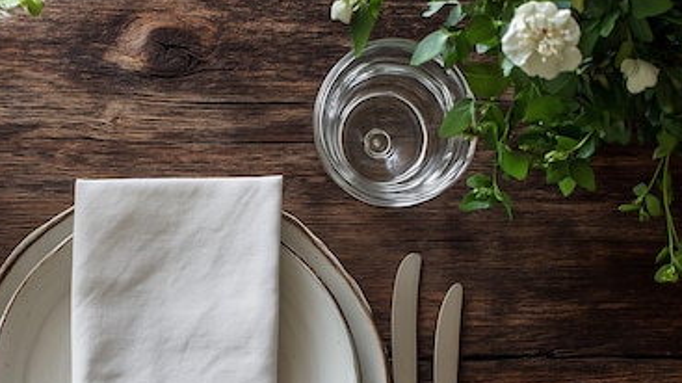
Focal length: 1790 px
Is the wine glass more distant from the camera than 70 centimeters? Write 1 for yes and 0 for no.
Answer:
1
Say the depth of the spot at pixel <116, 259>. Answer in cm. Just the number.
Answer:
116.2
Along the viewing direction, how far away is the spot at pixel <314, 194> in cm? Just the number.
Answer:
121.5
